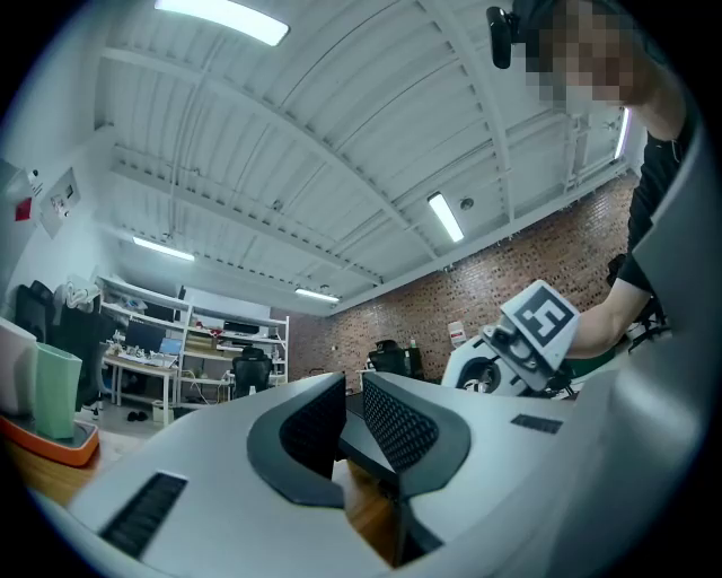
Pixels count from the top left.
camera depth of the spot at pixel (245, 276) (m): 3.16
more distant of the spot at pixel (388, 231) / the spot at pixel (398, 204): spot at pixel (388, 231)
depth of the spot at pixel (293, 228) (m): 2.49
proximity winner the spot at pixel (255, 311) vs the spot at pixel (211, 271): spot at pixel (211, 271)
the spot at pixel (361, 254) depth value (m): 3.29
